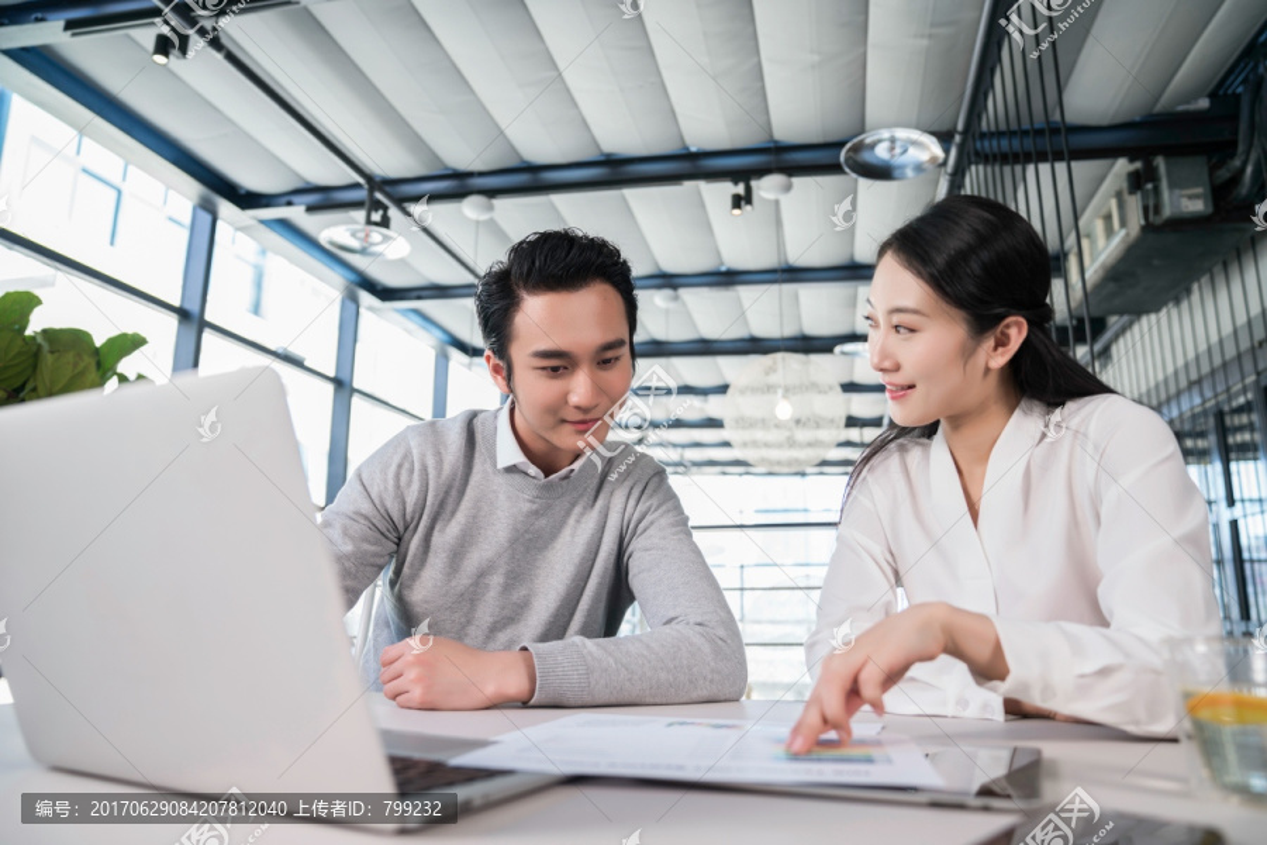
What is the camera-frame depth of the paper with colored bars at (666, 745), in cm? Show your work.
Edge pixels: (454, 758), (944, 786)
Physical size across the view ≈ 32.0 cm
Size in the image = √((944 − 454)² + (786 − 758)²) = 491 px
Focal length ≈ 830 px
Distance from the camera = focal length × physical size ÷ size in the image = 830 × 32.0 ÷ 491 = 54.1 cm
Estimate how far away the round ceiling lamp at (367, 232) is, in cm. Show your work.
Edge pixels: (318, 240), (407, 240)
Physical size across the view ≈ 37.8 cm
Size in the image = 407 − 318 = 89 px
Distance from the camera = focal length × physical size ÷ size in the image = 830 × 37.8 ÷ 89 = 352.5 cm
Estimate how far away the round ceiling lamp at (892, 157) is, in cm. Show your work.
Edge pixels: (839, 156), (945, 156)
Physical size across the view ≈ 35.3 cm
Size in the image = 945 − 839 = 106 px
Distance from the camera = focal length × physical size ÷ size in the image = 830 × 35.3 ÷ 106 = 276.4 cm
